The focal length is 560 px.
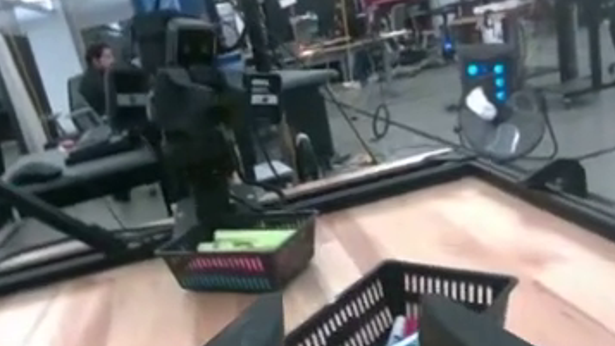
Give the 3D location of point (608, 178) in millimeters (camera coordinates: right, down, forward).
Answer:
(1597, 32, 2976)

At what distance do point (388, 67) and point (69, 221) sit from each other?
3.890m

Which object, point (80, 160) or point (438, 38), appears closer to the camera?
point (80, 160)

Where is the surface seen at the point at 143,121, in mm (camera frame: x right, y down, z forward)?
(-163, -51, 560)

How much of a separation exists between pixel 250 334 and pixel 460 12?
465.6cm

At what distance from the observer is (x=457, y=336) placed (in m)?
0.084

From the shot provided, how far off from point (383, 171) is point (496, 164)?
0.166m

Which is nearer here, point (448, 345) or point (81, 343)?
point (448, 345)

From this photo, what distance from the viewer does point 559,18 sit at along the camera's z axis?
14.390 feet

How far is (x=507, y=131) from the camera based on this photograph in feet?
11.858

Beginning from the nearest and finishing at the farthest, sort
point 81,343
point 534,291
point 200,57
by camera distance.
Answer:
point 534,291 → point 81,343 → point 200,57

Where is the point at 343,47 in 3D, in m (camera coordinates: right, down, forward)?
(0.271, -0.939, 4.311)

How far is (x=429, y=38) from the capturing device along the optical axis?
14.477 ft

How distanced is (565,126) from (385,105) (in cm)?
128.5

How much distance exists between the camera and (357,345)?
1.358 feet

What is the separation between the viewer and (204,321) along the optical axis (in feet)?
1.755

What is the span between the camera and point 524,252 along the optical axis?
53.7 centimetres

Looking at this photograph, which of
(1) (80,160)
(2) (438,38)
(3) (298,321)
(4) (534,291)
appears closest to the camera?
(4) (534,291)

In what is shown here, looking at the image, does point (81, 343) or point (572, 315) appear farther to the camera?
point (81, 343)

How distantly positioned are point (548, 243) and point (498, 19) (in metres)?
4.252

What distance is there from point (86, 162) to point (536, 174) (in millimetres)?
921

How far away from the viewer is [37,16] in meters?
4.082

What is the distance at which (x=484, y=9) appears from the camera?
4419mm
